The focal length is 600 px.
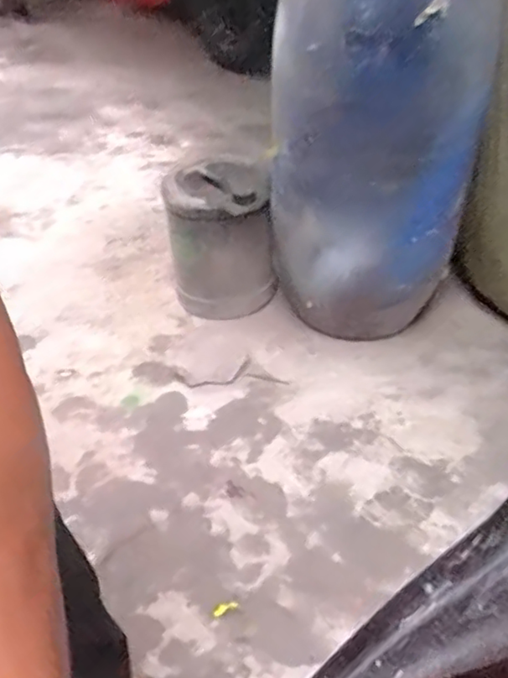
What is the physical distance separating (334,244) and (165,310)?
56.3 cm

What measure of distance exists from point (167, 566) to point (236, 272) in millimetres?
796

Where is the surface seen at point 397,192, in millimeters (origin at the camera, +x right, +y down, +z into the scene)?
(319, -325, 1329)

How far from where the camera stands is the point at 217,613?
1.102 m

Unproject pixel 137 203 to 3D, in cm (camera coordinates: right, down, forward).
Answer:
(-41.5, -48.1, 212.9)

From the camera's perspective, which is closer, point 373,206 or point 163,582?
point 163,582

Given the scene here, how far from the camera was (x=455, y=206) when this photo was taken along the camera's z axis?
4.295ft

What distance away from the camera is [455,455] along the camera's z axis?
1.321 m

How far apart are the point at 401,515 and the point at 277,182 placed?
799 mm

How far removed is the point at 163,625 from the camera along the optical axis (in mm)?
1086

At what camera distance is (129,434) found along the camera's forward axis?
1388 millimetres

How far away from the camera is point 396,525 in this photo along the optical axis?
121.6cm

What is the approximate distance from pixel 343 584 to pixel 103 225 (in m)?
1.441

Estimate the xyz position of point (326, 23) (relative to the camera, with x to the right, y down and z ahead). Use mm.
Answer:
(137, -597, 1122)

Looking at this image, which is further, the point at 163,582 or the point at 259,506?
the point at 259,506

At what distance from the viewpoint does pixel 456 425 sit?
4.456ft

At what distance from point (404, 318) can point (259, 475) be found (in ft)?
2.067

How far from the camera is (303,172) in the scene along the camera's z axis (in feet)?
4.405

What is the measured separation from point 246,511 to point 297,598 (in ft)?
0.664

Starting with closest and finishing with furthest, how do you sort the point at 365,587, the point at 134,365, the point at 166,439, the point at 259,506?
the point at 365,587
the point at 259,506
the point at 166,439
the point at 134,365

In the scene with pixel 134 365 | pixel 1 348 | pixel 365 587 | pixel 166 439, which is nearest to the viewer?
pixel 1 348

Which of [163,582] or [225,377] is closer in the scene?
[163,582]

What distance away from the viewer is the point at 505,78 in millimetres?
1334
